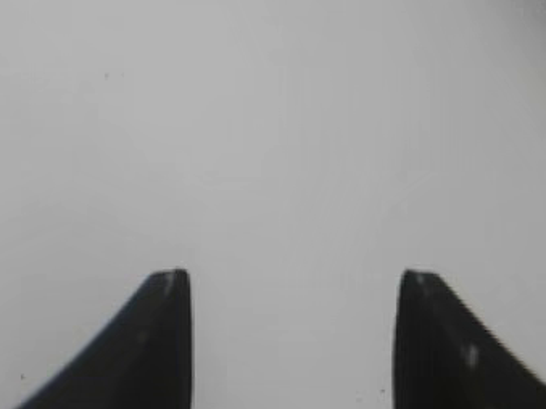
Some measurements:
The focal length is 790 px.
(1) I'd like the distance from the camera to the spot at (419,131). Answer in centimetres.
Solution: 43.4 cm.
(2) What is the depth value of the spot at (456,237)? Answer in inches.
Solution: 15.6 in.
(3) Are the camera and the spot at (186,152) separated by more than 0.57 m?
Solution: No.
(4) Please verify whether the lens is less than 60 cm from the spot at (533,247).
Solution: Yes.
